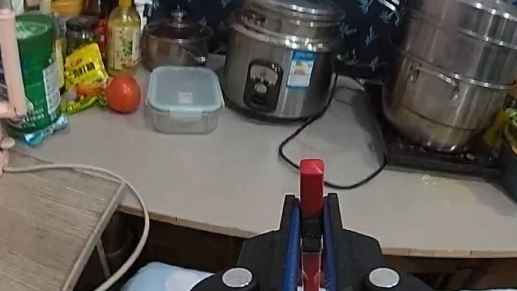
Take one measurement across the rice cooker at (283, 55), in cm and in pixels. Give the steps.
Real size ≈ 22.5 cm
Edges: (229, 45), (335, 65)
Size in pixels = √((335 - 229)² + (65 - 45)²) = 108 px
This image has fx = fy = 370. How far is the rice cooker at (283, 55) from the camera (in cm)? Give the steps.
Distance = focal length · real size / size in pixels = 370 · 22.5 / 108 = 77.1 cm
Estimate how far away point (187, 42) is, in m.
0.858
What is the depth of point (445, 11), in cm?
63.1
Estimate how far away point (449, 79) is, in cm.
64.9
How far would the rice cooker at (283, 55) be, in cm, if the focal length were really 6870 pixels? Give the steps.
Distance = focal length · real size / size in pixels = 6870 · 22.5 / 108 = 1431.2 cm
